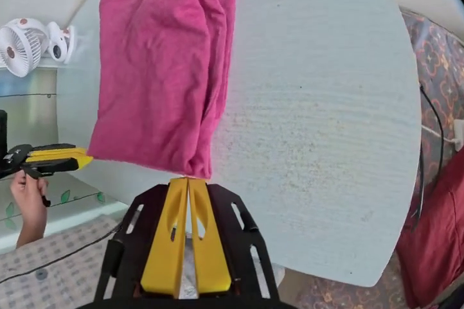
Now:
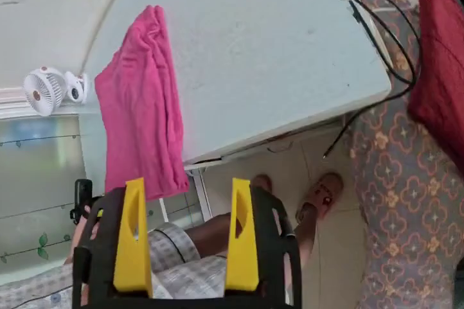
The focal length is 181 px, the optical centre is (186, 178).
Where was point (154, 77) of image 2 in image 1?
moved
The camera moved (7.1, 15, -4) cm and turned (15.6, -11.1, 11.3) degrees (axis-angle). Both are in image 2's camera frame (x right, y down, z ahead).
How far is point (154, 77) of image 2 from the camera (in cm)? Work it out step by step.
In image 1: it moved, so can't triangulate
Depth by eye ≈ 24.7 cm
